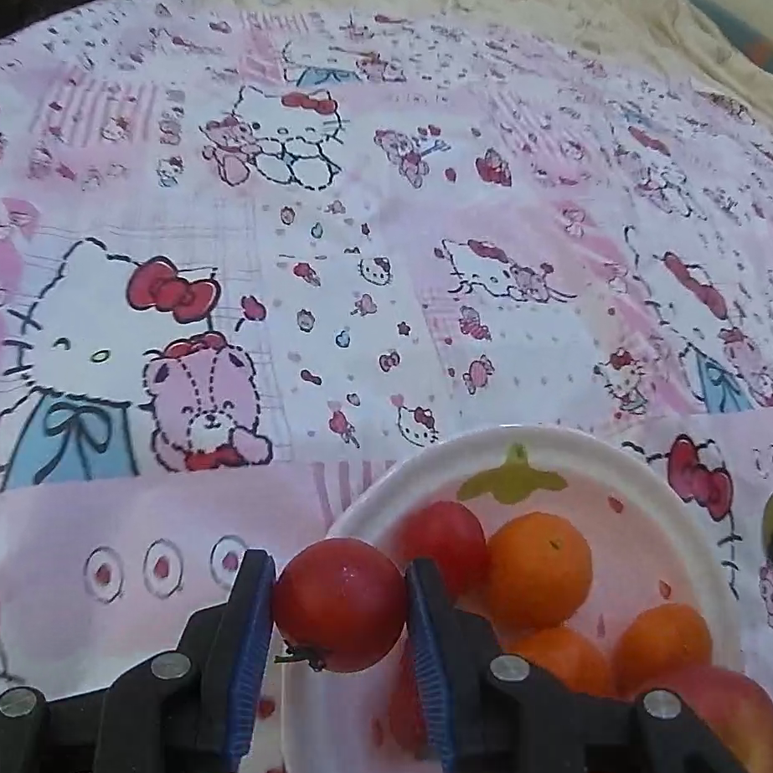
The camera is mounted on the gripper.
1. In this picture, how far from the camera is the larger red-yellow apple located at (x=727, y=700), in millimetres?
105 millimetres
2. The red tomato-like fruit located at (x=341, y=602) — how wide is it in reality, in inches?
1.2 inches
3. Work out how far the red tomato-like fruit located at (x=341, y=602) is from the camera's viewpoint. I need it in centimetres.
10.6 centimetres
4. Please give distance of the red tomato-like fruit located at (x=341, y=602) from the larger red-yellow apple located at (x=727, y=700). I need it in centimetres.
12.2 centimetres
